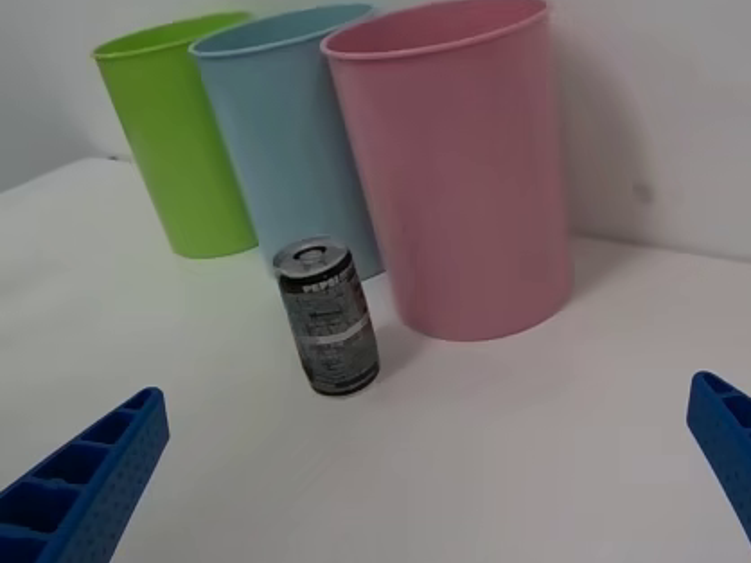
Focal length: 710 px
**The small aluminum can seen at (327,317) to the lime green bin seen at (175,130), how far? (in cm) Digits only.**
30.7

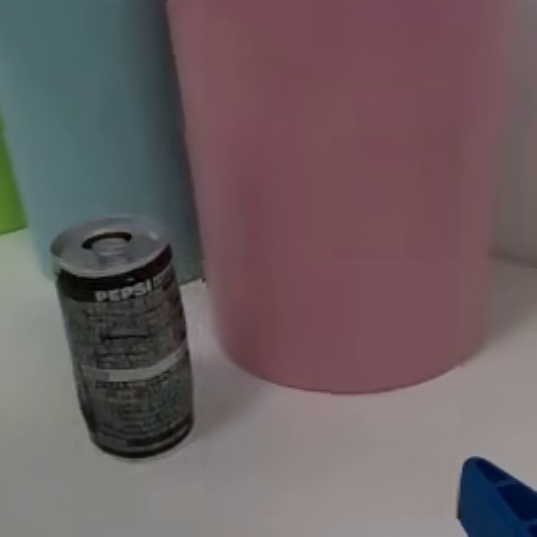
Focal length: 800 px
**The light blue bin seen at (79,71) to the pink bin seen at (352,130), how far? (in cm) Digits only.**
17.2

